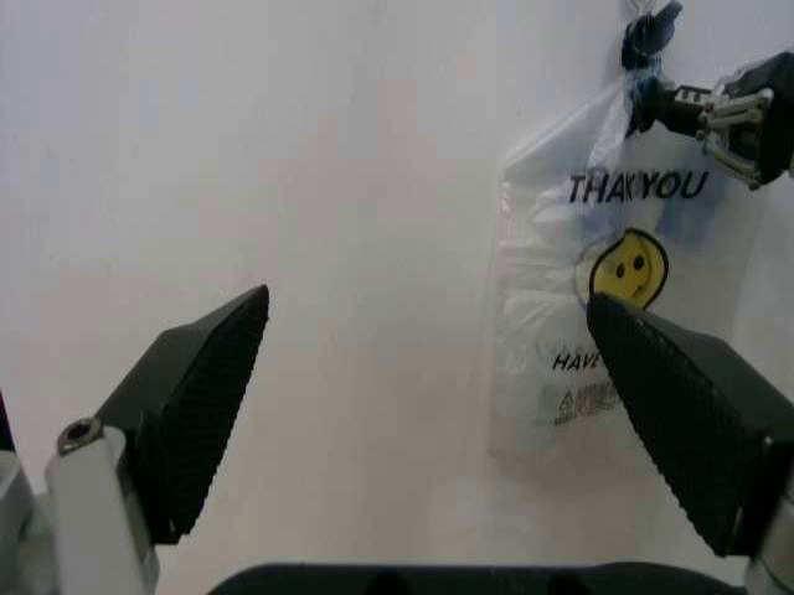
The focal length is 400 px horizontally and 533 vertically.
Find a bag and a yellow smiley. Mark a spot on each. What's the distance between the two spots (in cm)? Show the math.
Bag: at (635, 220), depth ≈ 47.8 cm
Yellow smiley: at (629, 272), depth ≈ 47.1 cm
Difference in the image plane ≈ 4.9 cm
Depth difference = 47.8 − 47.1 = 0.7 cm
Straight-line distance = √(difference in the image plane² + depth difference²) = √(4.9² + 0.7²) = 4.9 cm
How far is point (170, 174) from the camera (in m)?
0.470
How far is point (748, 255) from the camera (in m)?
0.491
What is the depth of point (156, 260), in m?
0.489
